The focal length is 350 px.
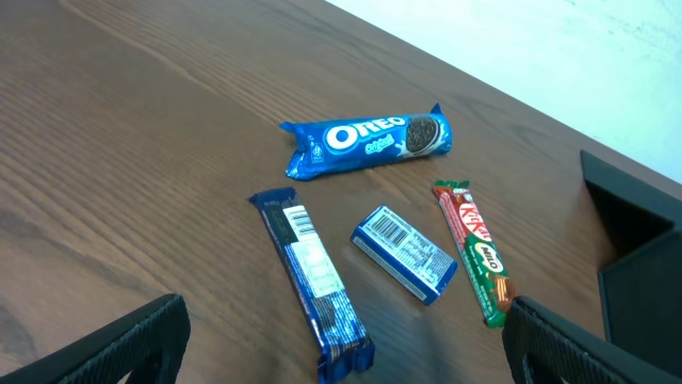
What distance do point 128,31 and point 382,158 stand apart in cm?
31.0

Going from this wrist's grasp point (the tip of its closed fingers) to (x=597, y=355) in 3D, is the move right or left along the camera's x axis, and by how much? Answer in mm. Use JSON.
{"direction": "right", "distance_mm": 48}

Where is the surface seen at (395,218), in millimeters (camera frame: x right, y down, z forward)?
(41, 20, 276)

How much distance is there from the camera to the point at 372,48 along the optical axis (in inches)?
20.64

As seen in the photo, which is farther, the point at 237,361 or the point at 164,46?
the point at 164,46

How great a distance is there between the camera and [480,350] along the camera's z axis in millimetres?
246

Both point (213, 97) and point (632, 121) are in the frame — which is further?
point (632, 121)

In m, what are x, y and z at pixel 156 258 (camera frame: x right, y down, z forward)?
(-0.122, 0.042, 0.222)

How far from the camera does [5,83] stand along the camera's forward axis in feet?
0.92

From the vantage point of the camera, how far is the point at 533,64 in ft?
1.78

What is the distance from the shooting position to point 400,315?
246 mm

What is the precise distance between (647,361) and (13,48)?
0.57m

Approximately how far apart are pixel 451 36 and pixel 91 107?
0.52 m

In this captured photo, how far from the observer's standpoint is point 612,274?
0.32 m

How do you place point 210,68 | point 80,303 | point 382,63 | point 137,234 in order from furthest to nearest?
point 382,63
point 210,68
point 137,234
point 80,303

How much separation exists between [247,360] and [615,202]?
0.47m

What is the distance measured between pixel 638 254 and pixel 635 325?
0.07 m

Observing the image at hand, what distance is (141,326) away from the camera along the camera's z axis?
0.07 m

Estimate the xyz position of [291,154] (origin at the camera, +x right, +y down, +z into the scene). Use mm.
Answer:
(-49, -36, 322)

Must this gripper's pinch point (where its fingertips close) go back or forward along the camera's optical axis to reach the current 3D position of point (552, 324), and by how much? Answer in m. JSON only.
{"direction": "back", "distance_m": 0.020}

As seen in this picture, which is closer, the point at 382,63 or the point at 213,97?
the point at 213,97

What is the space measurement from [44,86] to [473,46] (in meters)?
0.56

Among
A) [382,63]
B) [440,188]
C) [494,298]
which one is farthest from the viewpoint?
[382,63]

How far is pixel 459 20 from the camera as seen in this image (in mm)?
552

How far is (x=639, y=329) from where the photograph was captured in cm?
26.3

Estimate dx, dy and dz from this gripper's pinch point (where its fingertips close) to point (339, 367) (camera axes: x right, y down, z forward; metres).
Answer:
(-0.002, 0.069, 0.107)

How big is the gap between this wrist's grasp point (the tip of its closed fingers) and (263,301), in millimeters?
144
